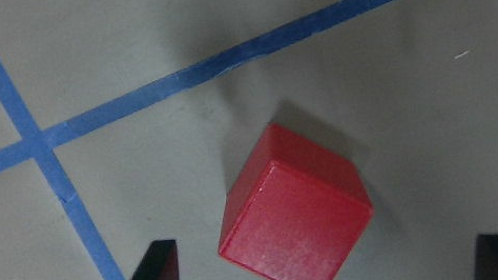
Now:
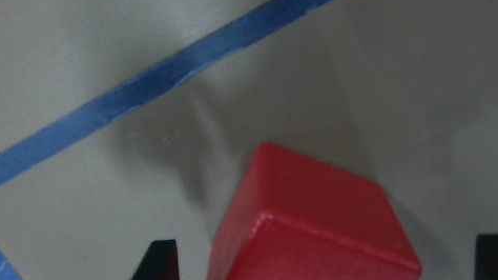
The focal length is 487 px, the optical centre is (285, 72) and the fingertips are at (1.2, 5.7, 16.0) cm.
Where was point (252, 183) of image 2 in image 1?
[264, 145]
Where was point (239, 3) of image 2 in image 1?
[266, 23]
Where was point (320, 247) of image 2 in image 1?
[308, 188]
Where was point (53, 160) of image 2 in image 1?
[121, 121]
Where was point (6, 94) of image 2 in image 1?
[96, 70]
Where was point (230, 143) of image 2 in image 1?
[249, 120]
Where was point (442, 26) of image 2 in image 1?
[405, 54]
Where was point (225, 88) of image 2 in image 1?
[250, 81]
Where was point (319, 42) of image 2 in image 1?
[319, 56]
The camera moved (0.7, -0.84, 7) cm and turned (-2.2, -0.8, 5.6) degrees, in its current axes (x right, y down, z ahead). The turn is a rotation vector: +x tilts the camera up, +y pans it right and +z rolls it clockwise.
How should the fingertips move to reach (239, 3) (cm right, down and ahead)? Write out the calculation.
Same point in image 1: (266, 23)
Lens distortion: small
Without the rotation = (266, 23) rotated by (2.2, 0.8, -5.6) degrees = (267, 6)
Shift in x = 267 − 239 = 28 px
Pixels from centre = 267 − 285 = -18 px
Depth = (focal length × move right − pixels from centre × move ahead) / shift = (487 × 0.7 − (-18) × 7) / 28 = (340.9 − (-126)) / 28 = 466.9 / 28 = 16.7 cm
Right of the camera = (x − centre x) × depth / focal length = (239 − 285) × 16.7 / 487 = -1.6 cm
Down from the camera = (y − centre y) × depth / focal length = (3 − 72) × 16.7 / 487 = -2.4 cm
Offset = (right, down, depth) − fingertips = (-1.6, -2.4, 16.7) − (1.2, 5.7, 16.0) = (-2.8, -8.1, 0.7) cm
Would the fingertips close on that exact spot? no
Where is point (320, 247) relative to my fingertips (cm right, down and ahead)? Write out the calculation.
Same point in image 1: (308, 188)
Lens distortion: small
Without the rotation = (308, 188) rotated by (2.2, 0.8, -5.6) degrees = (325, 165)
Shift in y = 165 − 247 = -82 px
Pixels from centre = 165 − 72 = 93 px
Depth = (focal length × move down − pixels from centre × move ahead) / shift = (487 × (-0.84) − 93 × 7) / (-82) = (-409.08 − 651) / (-82) = -1060.08 / (-82) = 12.9 cm
Right of the camera = (x − centre x) × depth / focal length = (320 − 285) × 12.9 / 487 = 0.9 cm
Down from the camera = (y − centre y) × depth / focal length = (247 − 72) × 12.9 / 487 = 4.6 cm
Offset = (right, down, depth) − fingertips = (0.9, 4.6, 12.9) − (1.2, 5.7, 16.0) = (-0.3, -1.1, -3.1) cm
Would the fingertips close on that exact spot? maybe
